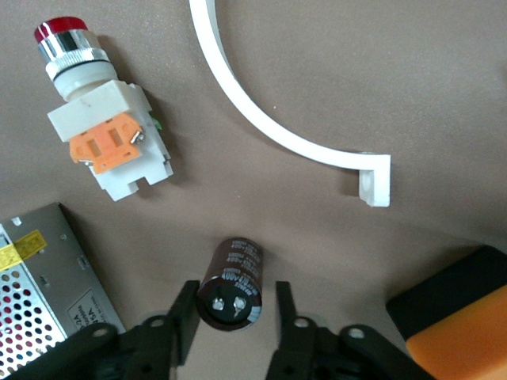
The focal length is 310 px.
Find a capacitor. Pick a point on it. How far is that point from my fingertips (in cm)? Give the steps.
Where the fingertips would meet: pixel (236, 309), depth ≈ 16.4 cm
Capacitor: pixel (232, 281), depth ≈ 13.1 cm
Ahead = object depth - fingertip depth = 13.1 - 16.4 = -3.3 cm
Right of the fingertips ≈ 0.0 cm
Down from the fingertips ≈ -2.5 cm
Straight-line distance = sqrt(ahead^2 + right^2 + down^2) = sqrt((-3.3)^2 + 0.0^2 + (-2.5)^2) = 4.1 cm
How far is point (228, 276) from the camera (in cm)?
13.2
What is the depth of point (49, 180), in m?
0.173
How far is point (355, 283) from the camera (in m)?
0.178
